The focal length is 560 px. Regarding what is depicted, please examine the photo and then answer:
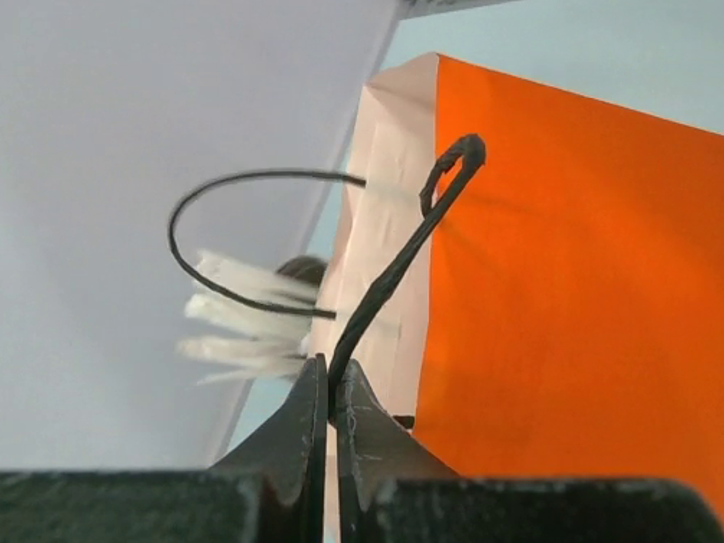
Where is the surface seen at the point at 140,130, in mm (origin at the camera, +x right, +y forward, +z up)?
(-233, 586, 148)

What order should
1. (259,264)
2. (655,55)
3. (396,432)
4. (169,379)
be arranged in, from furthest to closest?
(259,264)
(169,379)
(655,55)
(396,432)

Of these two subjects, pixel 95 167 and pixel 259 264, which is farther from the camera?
pixel 259 264

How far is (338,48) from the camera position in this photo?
0.743 meters

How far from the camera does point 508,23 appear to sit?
0.628 m

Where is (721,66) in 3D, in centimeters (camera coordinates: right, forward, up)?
(28.8, 46.6, 16.3)

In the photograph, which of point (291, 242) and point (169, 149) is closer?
point (169, 149)

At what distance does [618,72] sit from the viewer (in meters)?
0.524

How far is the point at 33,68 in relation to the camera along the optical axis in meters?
0.510

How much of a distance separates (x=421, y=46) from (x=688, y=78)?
0.326 metres

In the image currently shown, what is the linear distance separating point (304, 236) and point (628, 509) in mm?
724

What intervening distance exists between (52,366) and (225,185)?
275 mm

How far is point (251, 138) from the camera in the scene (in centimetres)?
67.7

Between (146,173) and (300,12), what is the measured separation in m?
0.278

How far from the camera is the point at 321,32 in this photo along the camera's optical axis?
719 millimetres

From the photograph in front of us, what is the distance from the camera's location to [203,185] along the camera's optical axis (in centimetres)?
64.3

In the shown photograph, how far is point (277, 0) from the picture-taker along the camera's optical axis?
2.191ft

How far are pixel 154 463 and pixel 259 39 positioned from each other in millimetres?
521

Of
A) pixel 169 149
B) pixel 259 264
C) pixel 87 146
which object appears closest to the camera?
pixel 87 146

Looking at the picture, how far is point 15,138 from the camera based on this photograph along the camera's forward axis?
0.509 metres

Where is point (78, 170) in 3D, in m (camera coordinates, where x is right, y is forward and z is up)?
(-0.282, 0.550, 0.100)

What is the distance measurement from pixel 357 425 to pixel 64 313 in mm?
562
